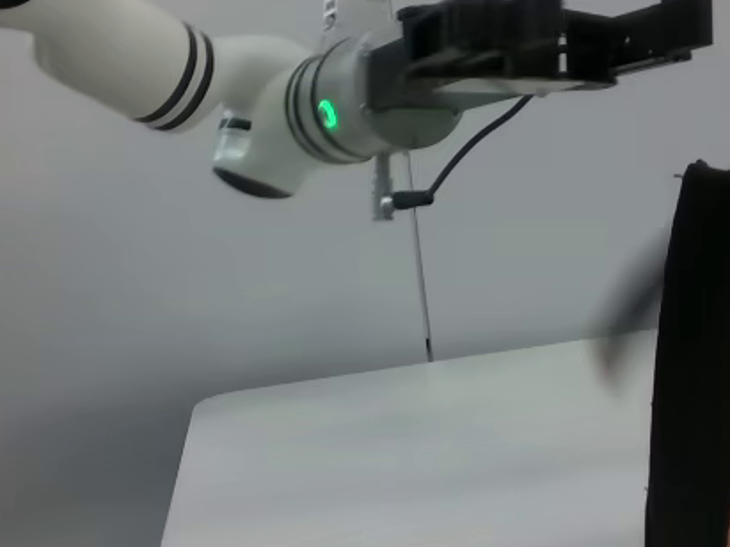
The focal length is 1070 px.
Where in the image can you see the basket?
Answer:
basket not found
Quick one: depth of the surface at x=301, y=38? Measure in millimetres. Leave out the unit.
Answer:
834
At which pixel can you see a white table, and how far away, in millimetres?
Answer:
x=398, y=503, 623 mm
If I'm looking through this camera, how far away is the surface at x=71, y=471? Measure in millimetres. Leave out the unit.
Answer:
889
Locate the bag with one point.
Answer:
no bag in this image
